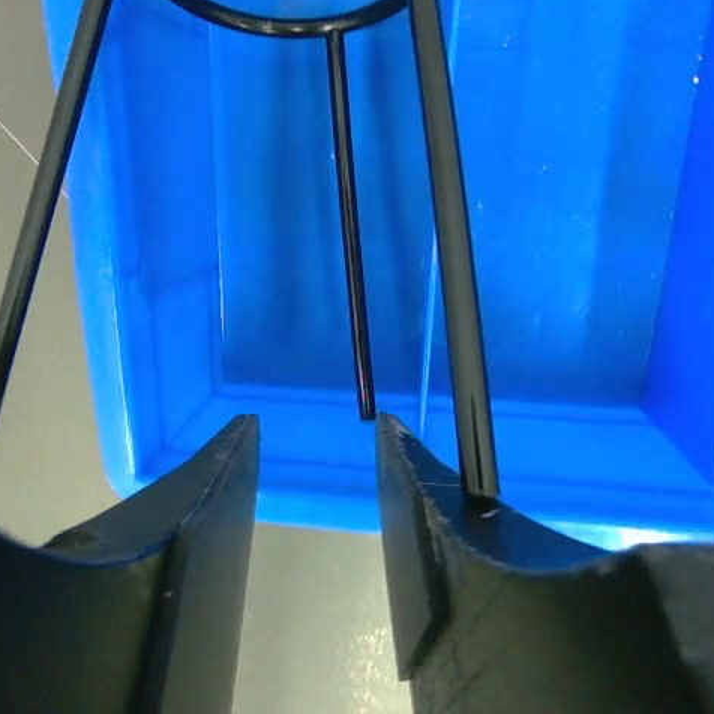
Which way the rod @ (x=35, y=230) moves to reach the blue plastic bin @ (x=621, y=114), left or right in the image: right.
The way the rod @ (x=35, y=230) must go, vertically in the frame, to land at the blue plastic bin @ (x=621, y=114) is up.
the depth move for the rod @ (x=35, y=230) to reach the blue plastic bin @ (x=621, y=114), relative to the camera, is farther
